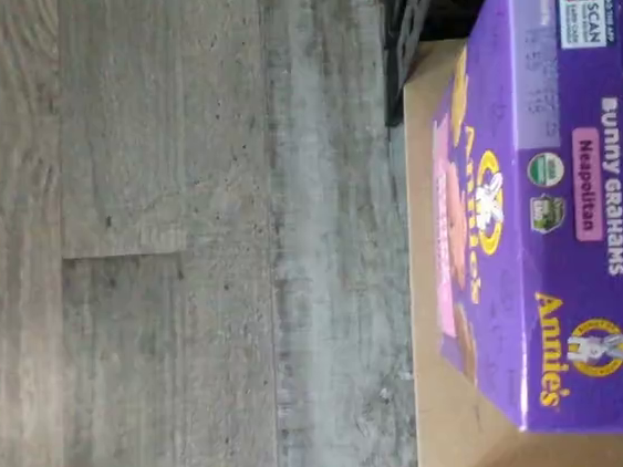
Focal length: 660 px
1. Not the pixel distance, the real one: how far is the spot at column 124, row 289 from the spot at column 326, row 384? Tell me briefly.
Estimated: 15 cm.
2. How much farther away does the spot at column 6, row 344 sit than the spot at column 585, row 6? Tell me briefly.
That's about 27 cm.
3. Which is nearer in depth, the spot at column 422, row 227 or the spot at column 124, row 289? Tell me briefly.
Should be the spot at column 422, row 227.
